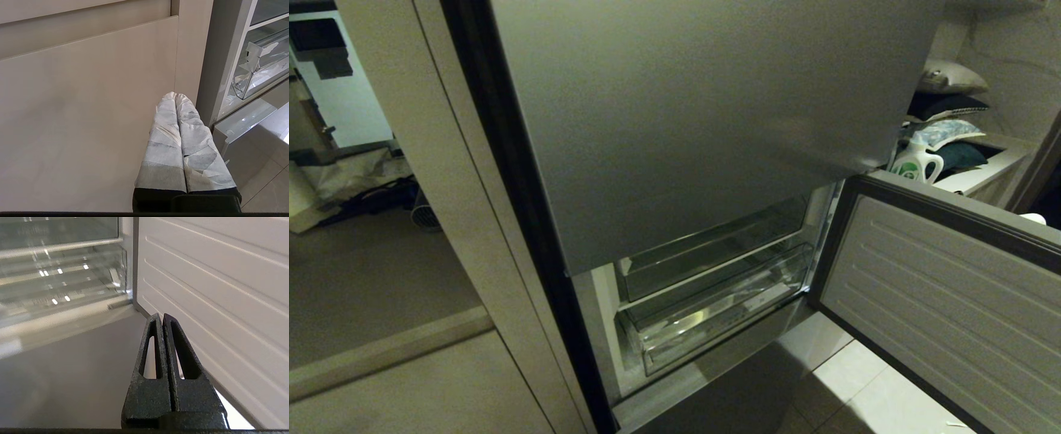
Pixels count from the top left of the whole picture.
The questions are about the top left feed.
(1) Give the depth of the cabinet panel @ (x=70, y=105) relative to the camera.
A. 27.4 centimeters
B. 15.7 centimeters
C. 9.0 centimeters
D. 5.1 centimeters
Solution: A
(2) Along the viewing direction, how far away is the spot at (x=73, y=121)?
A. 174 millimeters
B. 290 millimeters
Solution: B
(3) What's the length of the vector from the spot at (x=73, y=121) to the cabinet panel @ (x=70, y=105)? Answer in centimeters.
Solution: 2.7 centimeters.
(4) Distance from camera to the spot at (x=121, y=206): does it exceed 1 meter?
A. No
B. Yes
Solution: A
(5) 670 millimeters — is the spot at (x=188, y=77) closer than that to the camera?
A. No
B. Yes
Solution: B
